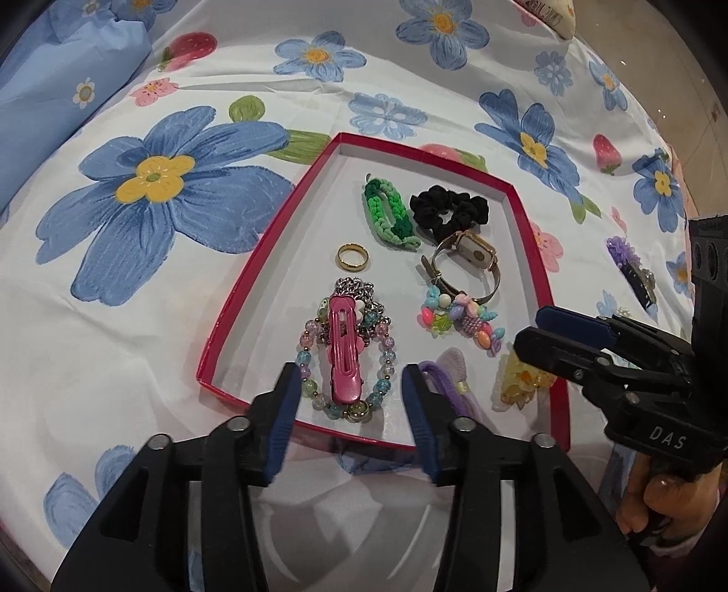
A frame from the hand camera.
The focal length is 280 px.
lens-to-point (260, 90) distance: 30.0 cm
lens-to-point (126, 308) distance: 13.5 cm
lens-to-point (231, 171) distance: 22.0 cm
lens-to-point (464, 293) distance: 18.6 cm
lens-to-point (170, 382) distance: 12.5 cm
